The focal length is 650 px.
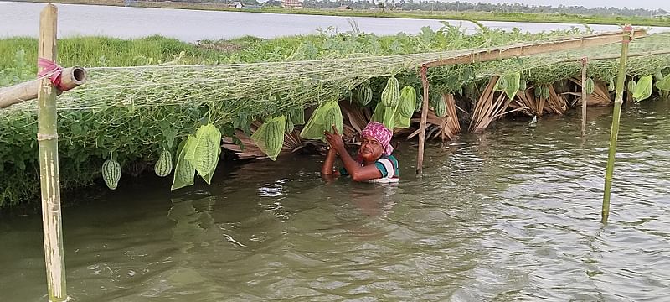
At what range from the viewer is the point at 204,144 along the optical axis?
509 centimetres

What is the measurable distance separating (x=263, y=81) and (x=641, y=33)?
372 centimetres

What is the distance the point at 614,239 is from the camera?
5.86m

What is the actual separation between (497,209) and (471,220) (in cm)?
55

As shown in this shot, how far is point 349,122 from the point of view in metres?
9.16

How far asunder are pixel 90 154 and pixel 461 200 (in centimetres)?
385

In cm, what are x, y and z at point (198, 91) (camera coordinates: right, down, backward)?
(-110, -48, -518)

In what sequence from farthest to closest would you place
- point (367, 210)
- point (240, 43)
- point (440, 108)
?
point (240, 43) → point (440, 108) → point (367, 210)

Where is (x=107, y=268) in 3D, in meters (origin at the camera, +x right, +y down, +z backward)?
(-1.71, 0.88, -4.85)

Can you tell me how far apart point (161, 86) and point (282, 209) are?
85.0 inches

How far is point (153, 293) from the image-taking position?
4438mm

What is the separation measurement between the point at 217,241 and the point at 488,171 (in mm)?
4368

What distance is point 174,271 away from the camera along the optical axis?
15.8 feet

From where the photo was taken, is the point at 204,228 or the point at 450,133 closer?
the point at 204,228

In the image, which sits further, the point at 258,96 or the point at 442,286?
the point at 258,96

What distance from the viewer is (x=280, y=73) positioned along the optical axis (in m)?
5.61

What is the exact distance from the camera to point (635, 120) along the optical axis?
13.8m

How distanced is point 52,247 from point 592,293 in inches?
142

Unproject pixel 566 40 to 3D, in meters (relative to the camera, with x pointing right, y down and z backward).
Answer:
(2.31, -1.10, -6.43)

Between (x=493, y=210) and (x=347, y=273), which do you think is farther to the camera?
(x=493, y=210)

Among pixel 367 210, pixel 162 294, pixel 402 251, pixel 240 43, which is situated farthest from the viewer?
pixel 240 43

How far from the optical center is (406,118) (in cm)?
814

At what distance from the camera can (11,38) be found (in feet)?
39.4
